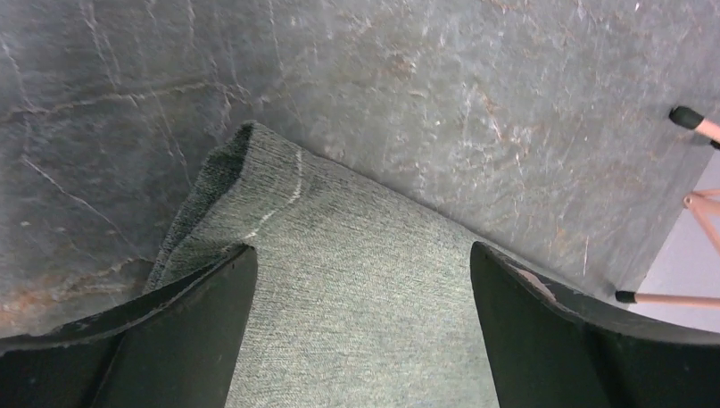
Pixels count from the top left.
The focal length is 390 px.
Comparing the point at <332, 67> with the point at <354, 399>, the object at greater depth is the point at <354, 399>.
